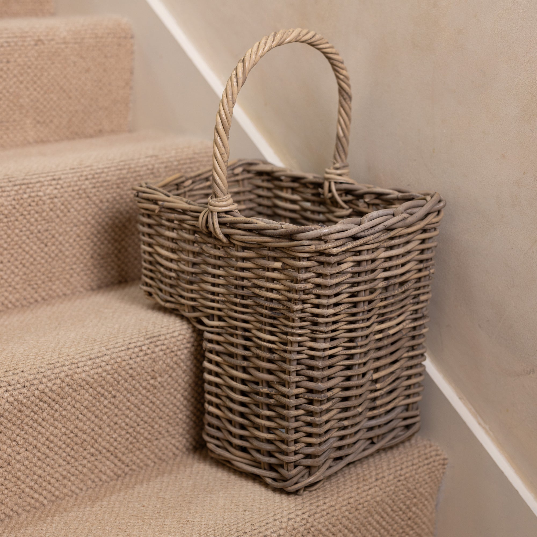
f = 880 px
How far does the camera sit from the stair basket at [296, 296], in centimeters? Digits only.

109.8

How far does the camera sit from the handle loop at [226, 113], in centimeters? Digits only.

113.1

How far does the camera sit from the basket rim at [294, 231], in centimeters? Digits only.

107.1

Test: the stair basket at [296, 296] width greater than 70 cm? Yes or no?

No.

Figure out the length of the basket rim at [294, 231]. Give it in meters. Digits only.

0.402

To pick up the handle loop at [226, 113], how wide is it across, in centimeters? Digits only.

20.5

